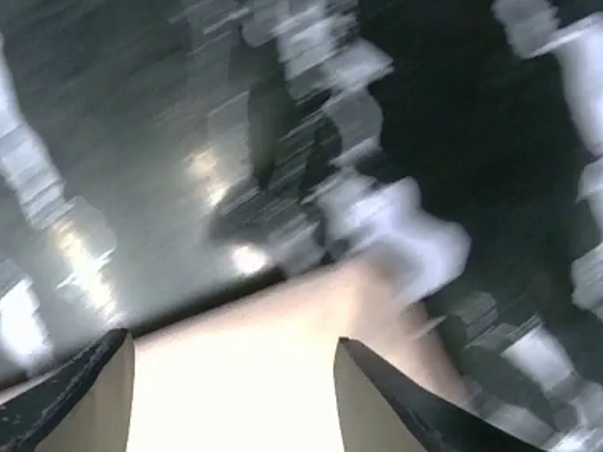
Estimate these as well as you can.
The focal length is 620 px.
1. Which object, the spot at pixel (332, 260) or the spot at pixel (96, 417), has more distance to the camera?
The spot at pixel (332, 260)
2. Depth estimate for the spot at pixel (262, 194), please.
166 millimetres
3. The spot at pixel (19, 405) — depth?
93 millimetres
